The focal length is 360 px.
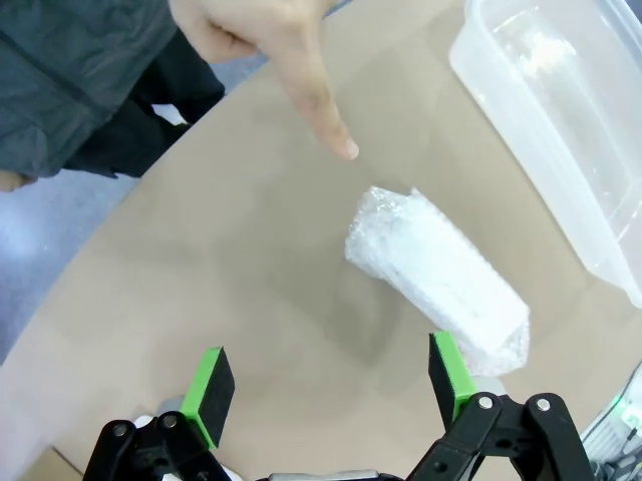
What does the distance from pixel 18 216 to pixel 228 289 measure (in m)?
1.454

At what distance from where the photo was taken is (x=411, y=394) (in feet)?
1.116

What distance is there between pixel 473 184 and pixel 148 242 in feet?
1.002

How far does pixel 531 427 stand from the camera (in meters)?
0.081

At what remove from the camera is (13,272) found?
1.155 m

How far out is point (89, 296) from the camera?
307 millimetres

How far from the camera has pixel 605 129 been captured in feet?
1.054

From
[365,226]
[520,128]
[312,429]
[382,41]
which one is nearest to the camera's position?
[365,226]

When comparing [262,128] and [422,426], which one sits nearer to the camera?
[262,128]

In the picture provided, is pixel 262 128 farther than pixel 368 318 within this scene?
No

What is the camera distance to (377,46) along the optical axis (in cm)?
30.1

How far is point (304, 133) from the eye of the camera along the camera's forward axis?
0.306m

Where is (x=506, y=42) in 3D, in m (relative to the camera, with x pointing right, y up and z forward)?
(0.189, 0.213, 0.305)

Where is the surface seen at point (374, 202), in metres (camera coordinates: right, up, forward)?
(0.034, 0.029, 0.241)

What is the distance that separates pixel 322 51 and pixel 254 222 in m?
0.167

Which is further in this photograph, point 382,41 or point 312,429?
point 312,429

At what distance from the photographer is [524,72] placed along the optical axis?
31.0 cm

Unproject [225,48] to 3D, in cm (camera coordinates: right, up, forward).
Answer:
(-4.8, 9.5, 15.3)

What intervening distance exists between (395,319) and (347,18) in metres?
0.287

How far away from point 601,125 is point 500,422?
0.407 metres

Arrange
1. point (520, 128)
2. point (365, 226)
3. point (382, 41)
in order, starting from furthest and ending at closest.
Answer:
point (382, 41)
point (520, 128)
point (365, 226)

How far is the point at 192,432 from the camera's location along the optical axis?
9.0cm

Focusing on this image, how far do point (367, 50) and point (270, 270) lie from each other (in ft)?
0.720
